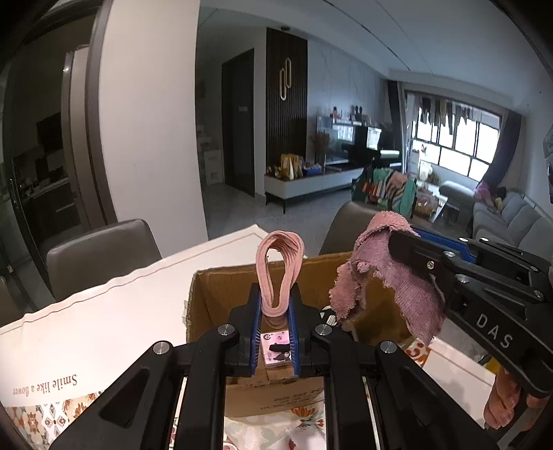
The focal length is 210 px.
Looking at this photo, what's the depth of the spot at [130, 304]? 36.3 cm or so.
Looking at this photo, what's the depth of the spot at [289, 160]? 230.8 cm or so.
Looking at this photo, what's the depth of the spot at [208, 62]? 259.4 cm or so.
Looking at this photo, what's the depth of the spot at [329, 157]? 299.2 cm or so.
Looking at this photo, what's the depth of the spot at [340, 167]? 299.1 cm or so.
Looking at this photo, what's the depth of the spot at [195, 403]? 4.2 cm or so.
